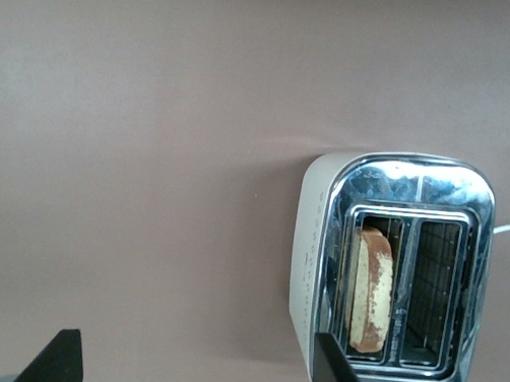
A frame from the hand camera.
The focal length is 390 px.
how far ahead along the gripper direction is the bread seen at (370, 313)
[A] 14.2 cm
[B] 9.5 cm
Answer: [A]
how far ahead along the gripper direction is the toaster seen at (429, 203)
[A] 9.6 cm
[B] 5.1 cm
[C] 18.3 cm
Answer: [C]
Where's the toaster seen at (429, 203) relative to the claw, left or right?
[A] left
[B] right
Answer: [B]
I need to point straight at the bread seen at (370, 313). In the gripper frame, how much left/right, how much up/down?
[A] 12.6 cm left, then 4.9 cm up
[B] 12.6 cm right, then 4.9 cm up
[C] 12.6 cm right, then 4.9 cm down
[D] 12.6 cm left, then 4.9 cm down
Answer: [C]
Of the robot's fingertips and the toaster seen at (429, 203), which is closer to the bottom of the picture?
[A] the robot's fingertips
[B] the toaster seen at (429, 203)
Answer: [A]
